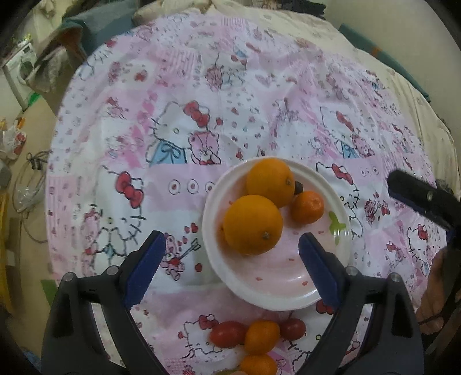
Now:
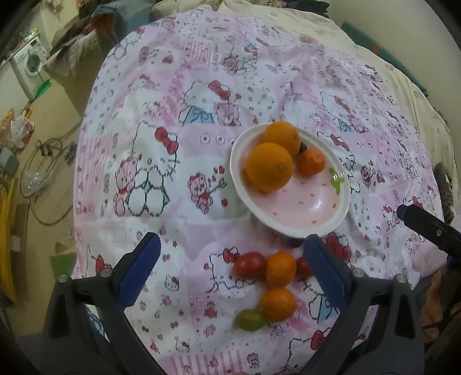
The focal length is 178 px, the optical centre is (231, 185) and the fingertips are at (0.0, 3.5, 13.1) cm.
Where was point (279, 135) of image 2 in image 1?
[267, 180]
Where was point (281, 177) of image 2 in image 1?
[266, 244]
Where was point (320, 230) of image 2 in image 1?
[310, 296]
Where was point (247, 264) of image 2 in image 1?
[224, 334]
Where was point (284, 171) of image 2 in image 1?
[270, 237]
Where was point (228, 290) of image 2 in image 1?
[205, 356]
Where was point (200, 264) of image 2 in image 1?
[174, 333]
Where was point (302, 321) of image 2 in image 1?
out of view
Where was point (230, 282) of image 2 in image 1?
[207, 348]
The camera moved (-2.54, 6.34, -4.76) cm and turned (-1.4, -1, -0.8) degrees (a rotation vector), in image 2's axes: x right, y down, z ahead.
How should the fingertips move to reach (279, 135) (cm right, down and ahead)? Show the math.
In image 1: (267, 180)
Lens distortion: too large to triangulate
Depth by eye ≈ 24.0 cm
Right of the camera ≈ 6.8 cm
Down from the camera ≈ -7.1 cm
Offset = (right, down, depth) - fingertips = (6.8, -7.1, 24.0) - (0.0, 3.5, 13.1) = (6.8, -10.6, 10.9) cm
Is that point where the fingertips would close? no
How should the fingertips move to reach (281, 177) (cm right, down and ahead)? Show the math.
In image 1: (266, 244)
Lens distortion: small
With the camera's turn undone = (266, 244) rotated by (1.4, 1, 0.8) degrees = (268, 240)
Shift in y = 240 - 177 = 63 px
Pixels from centre = 240 - 185 = 55 px
Depth = (focal length * move down - pixels from centre * move ahead) / shift = (178 * 6.34 - 55 * (-4.76)) / 63 = (1128.52 - (-261.8)) / 63 = 1390.32 / 63 = 22.1 cm
Right of the camera ≈ 6.4 cm
Down from the camera ≈ -1.0 cm
Offset = (right, down, depth) - fingertips = (6.4, -1.0, 22.1) - (0.0, 3.5, 13.1) = (6.4, -4.5, 9.0) cm
Is that point where the fingertips would close? no
